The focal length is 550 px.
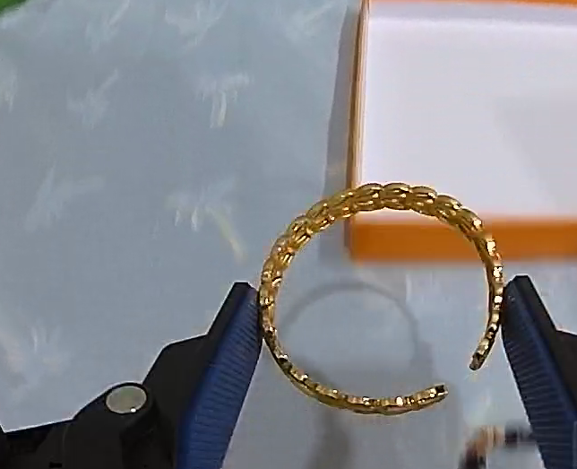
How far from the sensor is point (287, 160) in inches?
11.27

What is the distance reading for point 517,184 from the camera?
0.26m

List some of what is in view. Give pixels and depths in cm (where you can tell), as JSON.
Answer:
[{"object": "gold open bangle", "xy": [367, 291]}, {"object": "empty orange box", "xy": [556, 233], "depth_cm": 21.0}]

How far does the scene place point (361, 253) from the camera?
238mm

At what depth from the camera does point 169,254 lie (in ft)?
0.84

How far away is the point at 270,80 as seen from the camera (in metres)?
0.33

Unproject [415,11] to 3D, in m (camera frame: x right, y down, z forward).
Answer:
(0.085, -0.152, 0.346)

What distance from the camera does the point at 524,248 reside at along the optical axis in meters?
0.22

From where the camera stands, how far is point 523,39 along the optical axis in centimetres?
32.9

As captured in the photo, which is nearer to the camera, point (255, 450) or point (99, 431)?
point (99, 431)

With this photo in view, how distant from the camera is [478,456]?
181 millimetres

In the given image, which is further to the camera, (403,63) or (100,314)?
(403,63)

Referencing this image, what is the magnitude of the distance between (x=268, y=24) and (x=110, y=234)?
18.6cm

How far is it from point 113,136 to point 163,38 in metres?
0.10

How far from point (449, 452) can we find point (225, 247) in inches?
5.27

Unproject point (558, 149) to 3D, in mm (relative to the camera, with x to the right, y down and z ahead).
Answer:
(145, -43, 269)

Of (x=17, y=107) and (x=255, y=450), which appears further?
(x=17, y=107)
